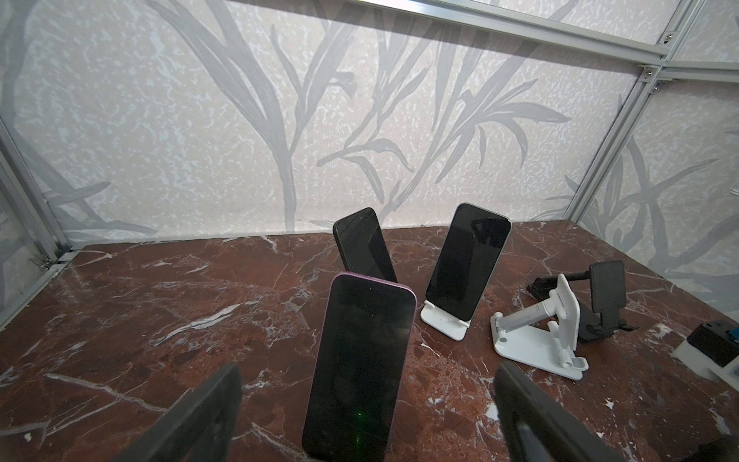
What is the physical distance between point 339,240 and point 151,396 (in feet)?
0.81

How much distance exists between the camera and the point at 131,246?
442mm

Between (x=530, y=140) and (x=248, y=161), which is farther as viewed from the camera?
(x=530, y=140)

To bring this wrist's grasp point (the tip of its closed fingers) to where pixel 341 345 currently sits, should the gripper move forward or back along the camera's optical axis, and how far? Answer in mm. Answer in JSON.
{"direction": "forward", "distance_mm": 114}

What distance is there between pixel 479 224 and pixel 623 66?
61.6 centimetres

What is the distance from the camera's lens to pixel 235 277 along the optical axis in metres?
0.41

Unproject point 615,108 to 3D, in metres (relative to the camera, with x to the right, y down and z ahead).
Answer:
(0.620, -0.285, 0.648)

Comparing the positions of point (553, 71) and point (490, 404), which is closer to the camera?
point (490, 404)

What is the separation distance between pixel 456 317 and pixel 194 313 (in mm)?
363

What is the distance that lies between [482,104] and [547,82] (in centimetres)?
15.9

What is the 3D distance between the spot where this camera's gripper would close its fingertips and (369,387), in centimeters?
13.2

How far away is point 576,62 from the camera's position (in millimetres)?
561

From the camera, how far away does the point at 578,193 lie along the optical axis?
75.3 centimetres

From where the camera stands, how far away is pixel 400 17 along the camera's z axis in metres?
0.43

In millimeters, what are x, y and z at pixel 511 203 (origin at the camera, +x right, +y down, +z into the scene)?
(394, -67, 712)

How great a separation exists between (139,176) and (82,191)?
88 millimetres

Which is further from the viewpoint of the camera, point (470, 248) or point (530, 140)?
point (530, 140)

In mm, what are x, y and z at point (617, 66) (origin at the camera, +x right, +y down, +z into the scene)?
(571, -350, 590)

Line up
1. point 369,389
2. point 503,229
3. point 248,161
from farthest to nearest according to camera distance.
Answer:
point 248,161, point 503,229, point 369,389

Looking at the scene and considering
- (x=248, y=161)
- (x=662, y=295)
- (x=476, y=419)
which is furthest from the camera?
(x=662, y=295)

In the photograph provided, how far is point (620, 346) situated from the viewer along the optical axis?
0.39 m

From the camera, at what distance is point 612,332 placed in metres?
0.38

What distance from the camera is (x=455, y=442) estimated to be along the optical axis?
10.47 inches

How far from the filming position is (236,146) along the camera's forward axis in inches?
18.13

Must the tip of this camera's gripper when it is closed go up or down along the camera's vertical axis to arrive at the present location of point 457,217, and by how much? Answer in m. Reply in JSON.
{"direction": "up", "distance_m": 0.066}

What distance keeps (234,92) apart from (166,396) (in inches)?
15.79

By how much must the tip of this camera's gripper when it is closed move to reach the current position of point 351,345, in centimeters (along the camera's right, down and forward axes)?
(-1.3, 3.7, 11.3)
